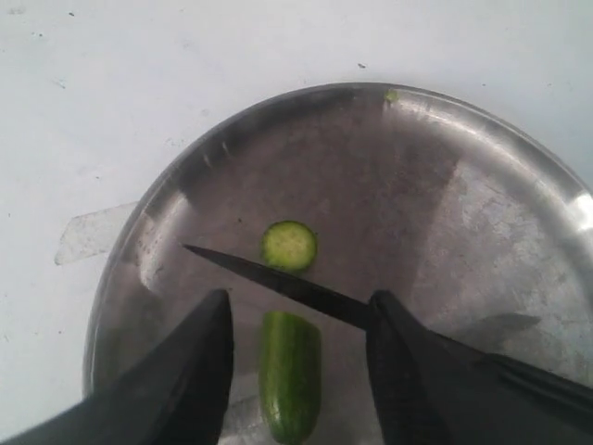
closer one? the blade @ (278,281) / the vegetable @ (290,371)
The vegetable, it seems.

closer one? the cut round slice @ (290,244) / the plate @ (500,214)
The cut round slice, it seems.

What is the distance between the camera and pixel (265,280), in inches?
That's 8.1 in.

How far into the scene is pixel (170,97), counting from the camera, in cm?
That's 23.7 cm.

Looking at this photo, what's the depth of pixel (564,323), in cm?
Looks like 22.2 cm.

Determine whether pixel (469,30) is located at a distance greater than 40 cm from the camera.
no

